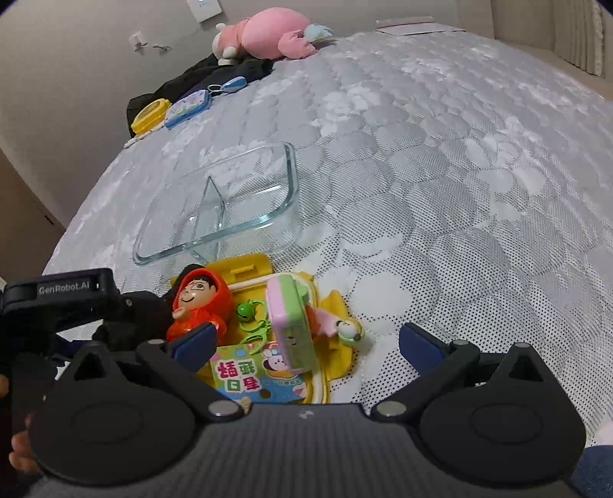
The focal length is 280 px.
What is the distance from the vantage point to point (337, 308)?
0.206 m

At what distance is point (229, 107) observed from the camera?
0.640 m

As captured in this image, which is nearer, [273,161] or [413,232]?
[413,232]

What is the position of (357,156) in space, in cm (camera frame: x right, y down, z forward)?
(6.3, -13.1, 33.9)

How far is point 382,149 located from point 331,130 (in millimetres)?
104

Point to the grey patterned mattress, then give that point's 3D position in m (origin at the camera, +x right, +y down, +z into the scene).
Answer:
(440, 172), at (0.146, -0.097, 0.279)

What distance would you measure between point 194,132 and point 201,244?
487mm

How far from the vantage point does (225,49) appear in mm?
859

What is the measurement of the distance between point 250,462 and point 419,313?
7.25 inches

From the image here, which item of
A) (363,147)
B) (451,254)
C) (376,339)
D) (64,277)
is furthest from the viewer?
(363,147)

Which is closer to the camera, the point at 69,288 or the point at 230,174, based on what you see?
the point at 69,288

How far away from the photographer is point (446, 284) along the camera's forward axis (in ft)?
0.677

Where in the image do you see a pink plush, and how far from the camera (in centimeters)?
[265,35], 77.7 centimeters

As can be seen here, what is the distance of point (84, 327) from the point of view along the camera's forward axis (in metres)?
0.308

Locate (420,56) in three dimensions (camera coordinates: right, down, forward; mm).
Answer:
(293, -527, 555)

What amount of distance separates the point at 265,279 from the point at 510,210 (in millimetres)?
245

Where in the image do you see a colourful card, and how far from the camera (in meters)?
(252, 371), 0.182 meters

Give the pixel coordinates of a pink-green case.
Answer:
(291, 325)

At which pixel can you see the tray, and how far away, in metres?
[248, 268], 0.261 metres

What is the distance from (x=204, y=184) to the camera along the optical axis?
1.364ft

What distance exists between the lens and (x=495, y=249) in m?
0.206

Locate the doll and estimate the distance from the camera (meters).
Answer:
[199,302], 0.205 meters

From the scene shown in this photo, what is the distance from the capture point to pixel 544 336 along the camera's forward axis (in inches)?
5.96
